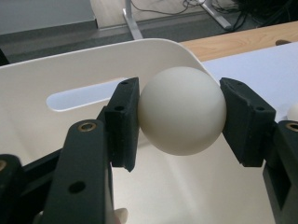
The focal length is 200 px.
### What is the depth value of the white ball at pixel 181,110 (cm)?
9.7 cm

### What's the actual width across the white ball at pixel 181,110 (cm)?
4.4 cm

